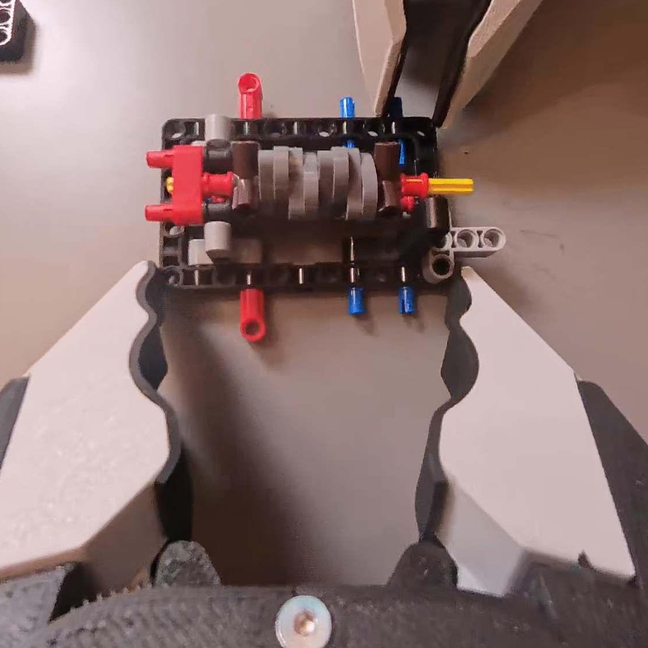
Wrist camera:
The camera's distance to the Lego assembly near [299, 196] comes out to 12.7 centimetres.
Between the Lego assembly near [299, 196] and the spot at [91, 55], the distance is 10.5 centimetres.
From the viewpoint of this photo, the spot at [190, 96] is 16.2 centimetres away.
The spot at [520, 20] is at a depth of 13.2 centimetres.
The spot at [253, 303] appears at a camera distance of 14.1 centimetres.
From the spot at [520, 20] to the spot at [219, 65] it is 10.0 centimetres.
